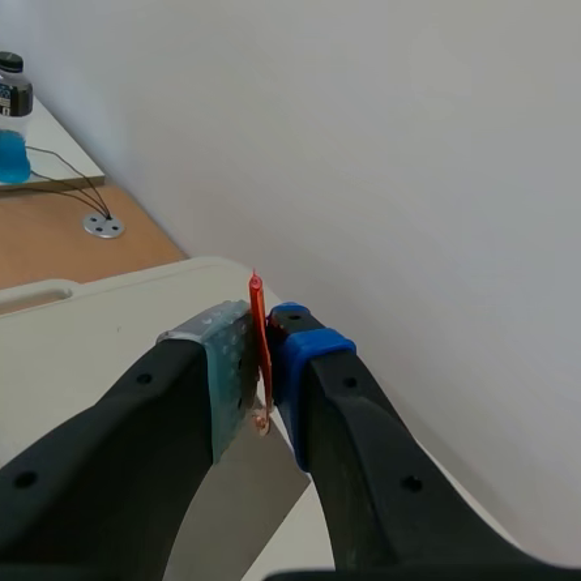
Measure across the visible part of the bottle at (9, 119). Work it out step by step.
Actual size ≈ 22.7 cm
Edge pixels: (9, 52), (9, 183)
Apparent size = 183 - 52 = 131 px
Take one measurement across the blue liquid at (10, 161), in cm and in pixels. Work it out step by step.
Actual size ≈ 9.4 cm
Edge pixels: (8, 183), (13, 131)
Apparent size = √((13 - 8)² + (183 - 131)²) = 52 px
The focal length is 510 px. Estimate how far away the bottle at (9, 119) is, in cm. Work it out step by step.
Distance from the camera = focal length · actual size / apparent size = 510 · 22.7 / 131 = 88.4 cm
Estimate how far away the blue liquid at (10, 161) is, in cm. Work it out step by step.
Distance from the camera = focal length · actual size / apparent size = 510 · 9.4 / 52 = 92.2 cm
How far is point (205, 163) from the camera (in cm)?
86.5
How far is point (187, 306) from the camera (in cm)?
57.7
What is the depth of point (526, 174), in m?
0.529
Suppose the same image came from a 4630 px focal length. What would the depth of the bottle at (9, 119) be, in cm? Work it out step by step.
Distance from the camera = focal length · actual size / apparent size = 4630 · 22.7 / 131 = 802.3 cm
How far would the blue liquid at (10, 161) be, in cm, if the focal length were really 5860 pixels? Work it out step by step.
Distance from the camera = focal length · actual size / apparent size = 5860 · 9.4 / 52 = 1059.3 cm
